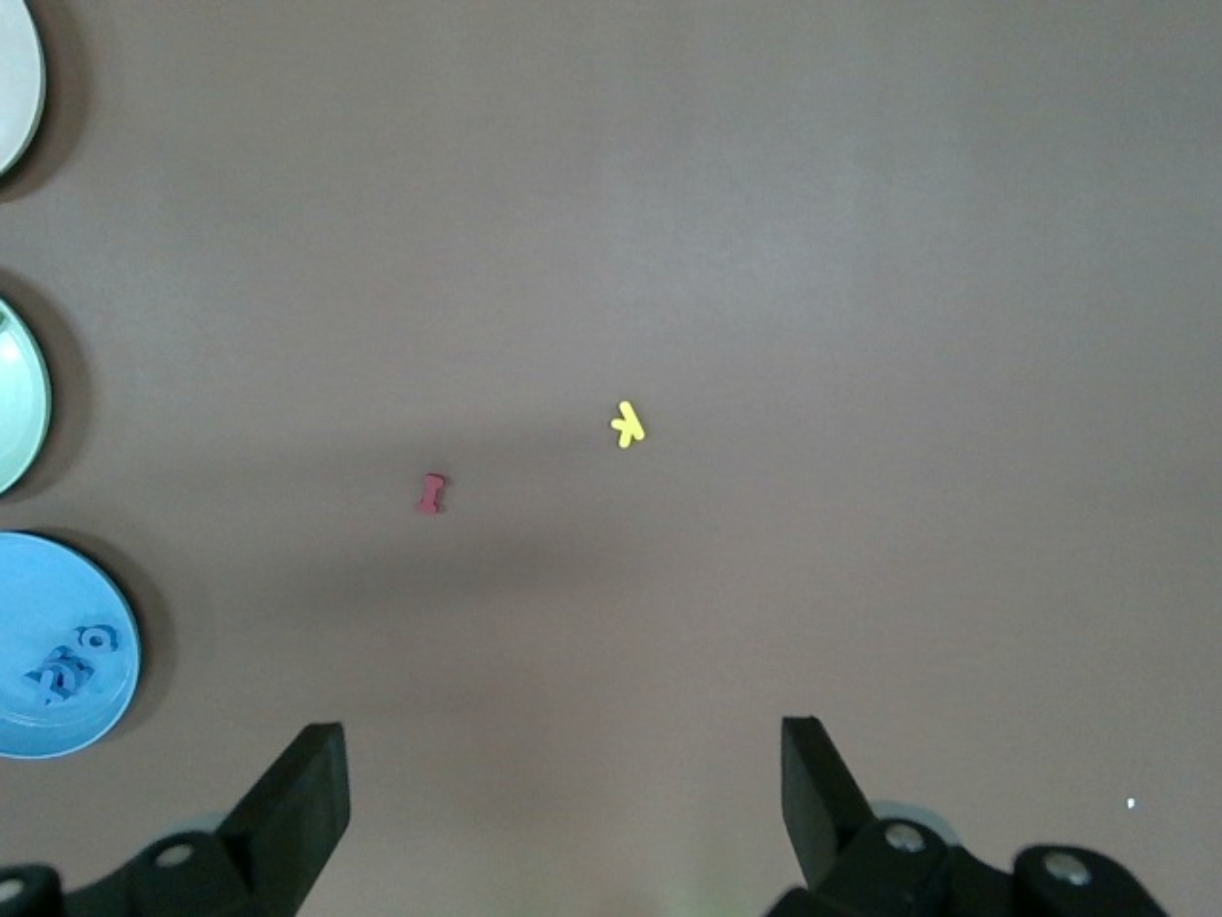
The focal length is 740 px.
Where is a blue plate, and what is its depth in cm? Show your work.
Pixel: (69, 640)
Endpoints: (70, 549), (70, 751)
Size in the image = 751 - 549 = 202 px
Real size ≈ 17.4 cm
Depth = focal length · real size / size in the image = 740 · 17.4 / 202 = 63.7 cm
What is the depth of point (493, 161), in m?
0.562
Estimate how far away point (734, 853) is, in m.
0.659
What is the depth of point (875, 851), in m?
0.102
